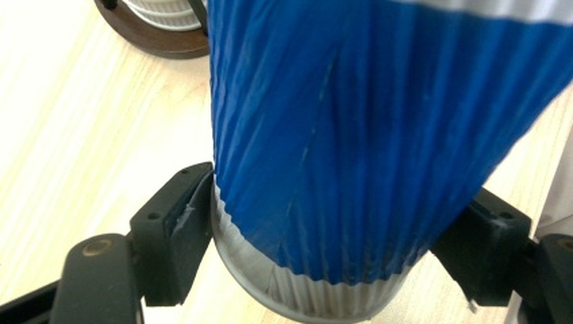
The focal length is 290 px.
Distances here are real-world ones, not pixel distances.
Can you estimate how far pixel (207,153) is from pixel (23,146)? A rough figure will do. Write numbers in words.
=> one hundred sixteen millimetres
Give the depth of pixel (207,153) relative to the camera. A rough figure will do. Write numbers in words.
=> one hundred eighty-nine millimetres
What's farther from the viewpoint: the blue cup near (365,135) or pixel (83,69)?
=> pixel (83,69)
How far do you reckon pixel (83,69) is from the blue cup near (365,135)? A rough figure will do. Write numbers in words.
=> two hundred nine millimetres
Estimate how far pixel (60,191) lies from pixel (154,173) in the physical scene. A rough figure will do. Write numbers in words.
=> sixty millimetres
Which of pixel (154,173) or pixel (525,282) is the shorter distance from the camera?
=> pixel (525,282)
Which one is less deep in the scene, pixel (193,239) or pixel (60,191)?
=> pixel (193,239)
